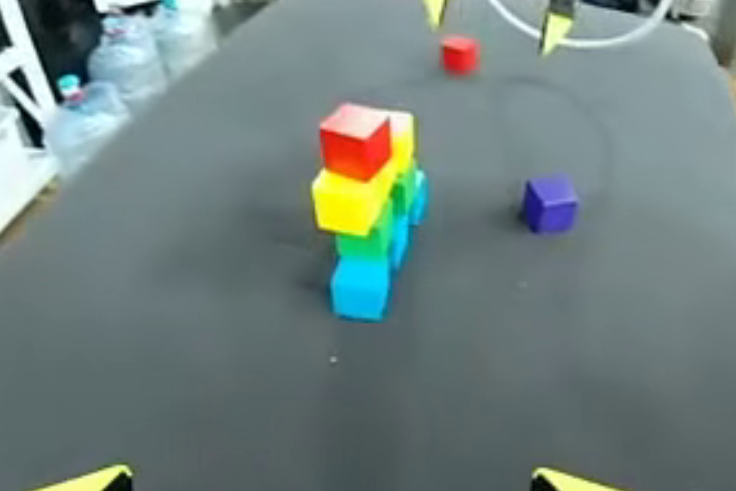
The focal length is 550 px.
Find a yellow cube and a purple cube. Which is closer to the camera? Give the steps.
Yellow cube: pixel (347, 202), depth ≈ 30.4 cm
Purple cube: pixel (548, 195), depth ≈ 37.4 cm
Compare the depths: 30.4 < 37.4
Closer: yellow cube
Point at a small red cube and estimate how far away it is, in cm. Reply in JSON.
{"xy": [455, 47], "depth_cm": 55.6}
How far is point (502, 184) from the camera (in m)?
0.434
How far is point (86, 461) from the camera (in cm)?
29.8
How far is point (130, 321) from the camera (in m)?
0.373
